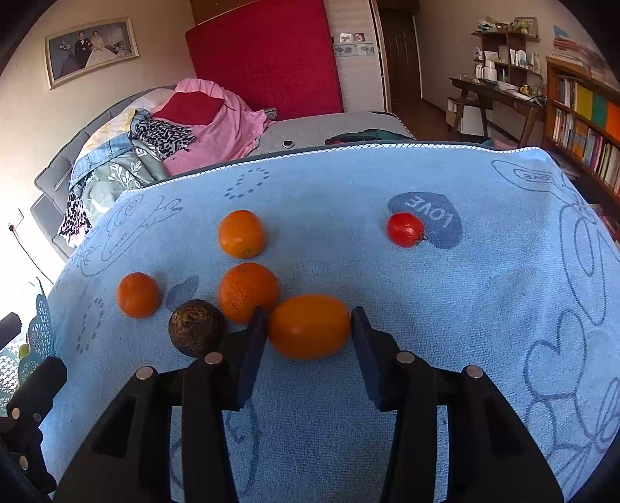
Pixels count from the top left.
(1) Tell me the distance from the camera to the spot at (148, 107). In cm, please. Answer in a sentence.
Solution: The camera sees the spot at (148, 107) at a depth of 123.3 cm.
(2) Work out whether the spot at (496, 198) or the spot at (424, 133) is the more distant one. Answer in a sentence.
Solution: Of the spot at (496, 198) and the spot at (424, 133), the one farther from the camera is the spot at (424, 133).
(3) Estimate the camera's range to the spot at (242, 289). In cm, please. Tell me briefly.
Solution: The depth of the spot at (242, 289) is 12.5 cm.
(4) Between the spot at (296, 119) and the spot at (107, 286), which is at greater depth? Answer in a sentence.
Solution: Of the pair the spot at (296, 119) and the spot at (107, 286), the one farther out is the spot at (296, 119).
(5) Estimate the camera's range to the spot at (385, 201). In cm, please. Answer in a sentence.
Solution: From the lens, the spot at (385, 201) is about 20.6 cm away.
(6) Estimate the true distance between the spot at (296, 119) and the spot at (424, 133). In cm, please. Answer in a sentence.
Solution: distance from the spot at (296, 119) to the spot at (424, 133) is roughly 152.3 cm
